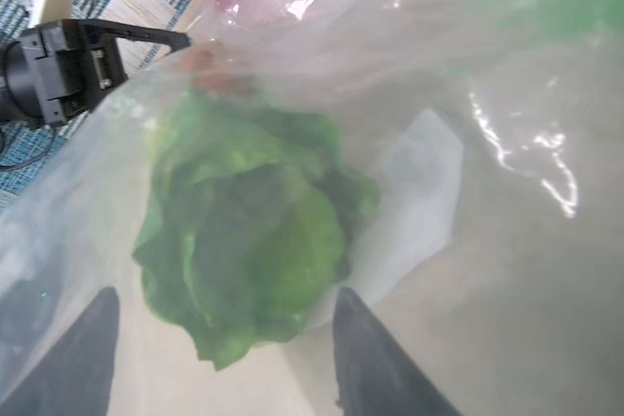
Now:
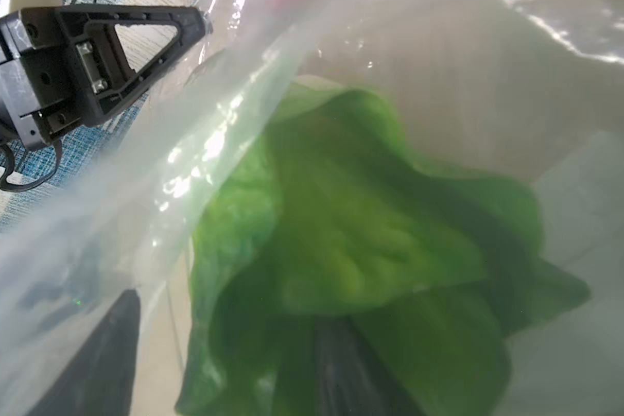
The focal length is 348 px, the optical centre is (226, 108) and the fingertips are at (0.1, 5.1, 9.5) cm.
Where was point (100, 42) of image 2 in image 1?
[109, 51]
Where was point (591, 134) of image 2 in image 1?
[424, 113]
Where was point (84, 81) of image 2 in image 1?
[93, 79]
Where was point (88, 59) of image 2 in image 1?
[99, 62]
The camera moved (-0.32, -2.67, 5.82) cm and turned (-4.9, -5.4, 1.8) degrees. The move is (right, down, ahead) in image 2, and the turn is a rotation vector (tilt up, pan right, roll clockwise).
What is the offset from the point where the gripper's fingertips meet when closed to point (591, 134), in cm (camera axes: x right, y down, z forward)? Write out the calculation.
Same point in image 1: (424, 113)
Lens distortion: small
Without the rotation = (424, 113) rotated by (4.9, 5.4, -1.8) degrees = (470, 75)
Shift in x = 470 - 591 = -121 px
Pixels from centre = 470 - 226 = 244 px
Depth = (focal length * move right - pixels from centre * move ahead) / shift = (348 * (-0.32) - 244 * 5.82) / (-121) = (-111.36 - 1420.08) / (-121) = -1531.44 / (-121) = 12.7 cm
Right of the camera = (x - centre x) * depth / focal length = (591 - 226) * 12.7 / 348 = 13.3 cm
Down from the camera = (y - centre y) * depth / focal length = (134 - 108) * 12.7 / 348 = 0.9 cm
Offset = (right, down, depth) - fingertips = (13.3, 0.9, 12.7) - (0.1, 5.1, 9.5) = (13.2, -4.2, 3.2) cm
Would closing now pinch that exact spot? no
